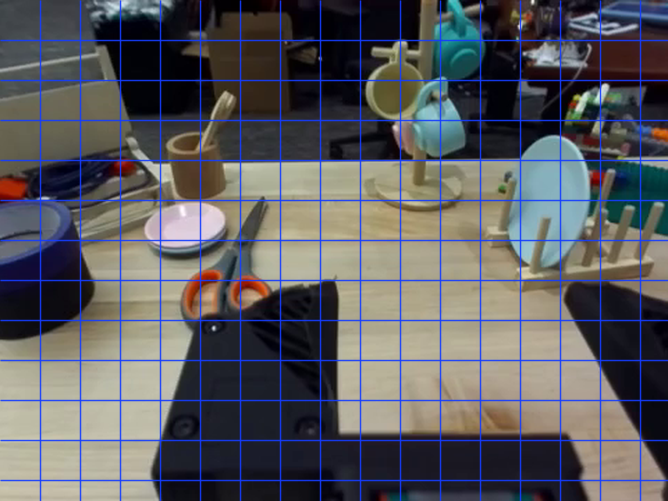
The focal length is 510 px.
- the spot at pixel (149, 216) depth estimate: 544 millimetres
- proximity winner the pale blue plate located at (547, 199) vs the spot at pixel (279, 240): The pale blue plate located at (547, 199)
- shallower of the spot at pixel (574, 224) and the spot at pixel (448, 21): The spot at pixel (574, 224)
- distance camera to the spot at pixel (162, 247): 484 millimetres
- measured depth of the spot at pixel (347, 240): 515 millimetres
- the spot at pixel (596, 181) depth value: 571 millimetres
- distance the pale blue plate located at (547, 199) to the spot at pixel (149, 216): 398 millimetres
